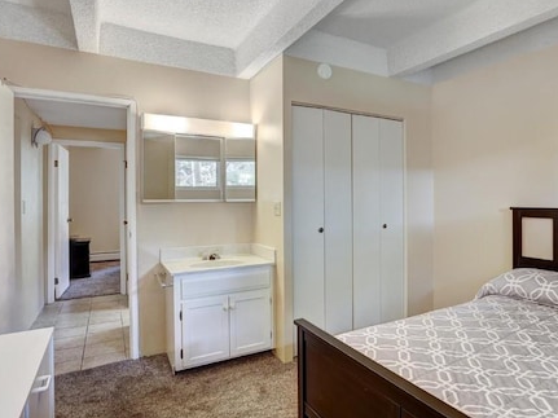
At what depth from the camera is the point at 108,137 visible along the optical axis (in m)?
5.15

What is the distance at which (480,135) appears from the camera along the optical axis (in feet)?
9.84

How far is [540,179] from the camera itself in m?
2.55

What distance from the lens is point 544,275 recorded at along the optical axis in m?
2.24

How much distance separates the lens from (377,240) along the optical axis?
130 inches

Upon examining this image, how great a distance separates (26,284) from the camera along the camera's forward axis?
152 inches

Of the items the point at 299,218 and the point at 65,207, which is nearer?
the point at 299,218

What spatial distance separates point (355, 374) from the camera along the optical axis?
1493mm

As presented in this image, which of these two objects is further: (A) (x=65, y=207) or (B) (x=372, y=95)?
(A) (x=65, y=207)

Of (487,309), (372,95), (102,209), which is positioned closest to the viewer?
(487,309)

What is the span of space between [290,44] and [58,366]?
295 centimetres

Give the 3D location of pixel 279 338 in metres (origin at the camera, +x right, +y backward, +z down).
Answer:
(0.02, -3.00, 1.01)

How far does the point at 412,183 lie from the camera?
341 centimetres

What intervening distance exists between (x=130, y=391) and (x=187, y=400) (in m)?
0.43

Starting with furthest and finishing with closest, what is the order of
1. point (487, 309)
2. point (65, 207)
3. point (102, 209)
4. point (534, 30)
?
point (102, 209), point (65, 207), point (534, 30), point (487, 309)

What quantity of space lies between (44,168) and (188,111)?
248 cm

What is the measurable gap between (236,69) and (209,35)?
0.35m

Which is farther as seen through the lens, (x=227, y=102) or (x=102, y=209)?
(x=102, y=209)

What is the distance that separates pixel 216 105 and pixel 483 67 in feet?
7.62

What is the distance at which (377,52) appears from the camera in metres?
3.24

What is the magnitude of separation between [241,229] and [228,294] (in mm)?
720

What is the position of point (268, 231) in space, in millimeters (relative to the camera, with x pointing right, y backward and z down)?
(-66, -3164, 179)

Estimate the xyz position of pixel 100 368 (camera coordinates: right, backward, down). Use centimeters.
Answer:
(-129, -306, 118)
